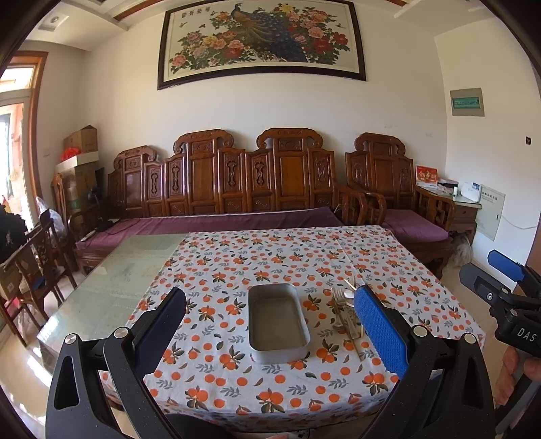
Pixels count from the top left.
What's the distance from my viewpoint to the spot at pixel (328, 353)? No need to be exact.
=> It's roughly 0.38 m from the lens.
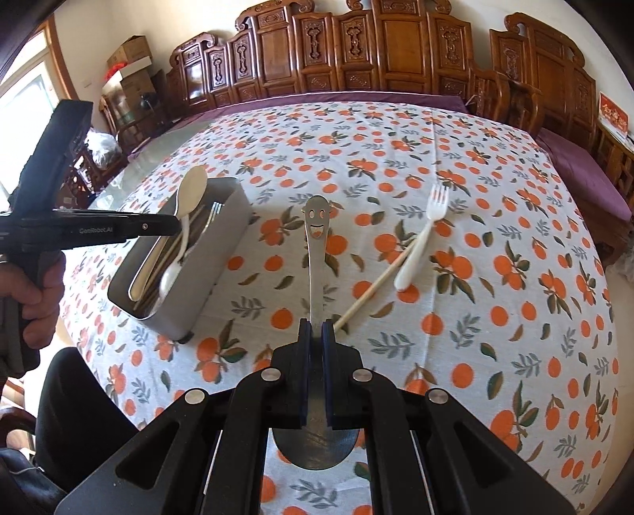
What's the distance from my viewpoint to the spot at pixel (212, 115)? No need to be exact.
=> It's roughly 1.19 m from the lens.
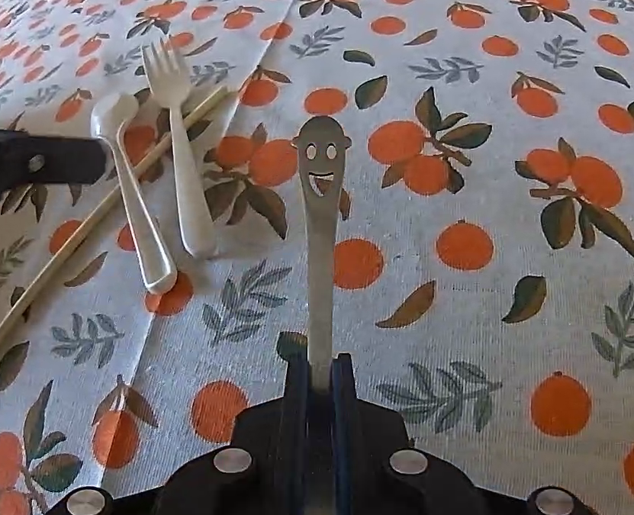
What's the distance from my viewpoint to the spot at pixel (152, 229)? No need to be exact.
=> It's roughly 0.19 m from the lens.
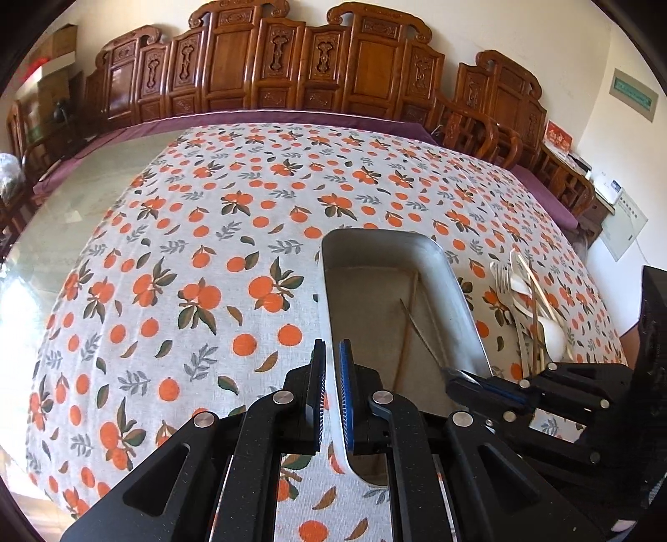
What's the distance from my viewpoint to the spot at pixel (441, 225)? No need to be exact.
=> It's roughly 0.36 m from the lens.
